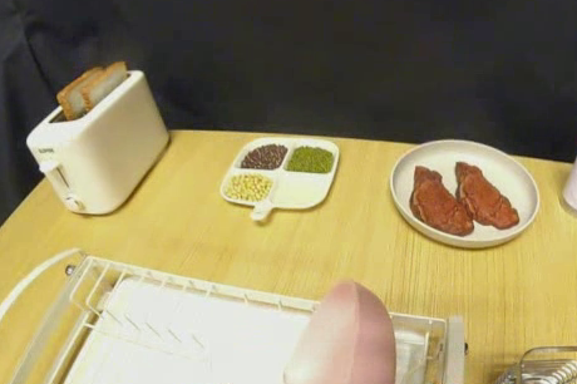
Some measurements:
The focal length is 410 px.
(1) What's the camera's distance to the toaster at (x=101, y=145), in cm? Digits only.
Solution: 46.7
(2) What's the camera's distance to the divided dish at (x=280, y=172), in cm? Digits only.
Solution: 54.0
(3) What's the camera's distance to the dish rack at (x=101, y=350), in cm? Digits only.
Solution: 37.9
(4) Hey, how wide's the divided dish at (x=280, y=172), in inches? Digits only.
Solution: 5.9
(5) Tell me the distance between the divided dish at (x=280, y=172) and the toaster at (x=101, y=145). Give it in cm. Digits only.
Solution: 24.6
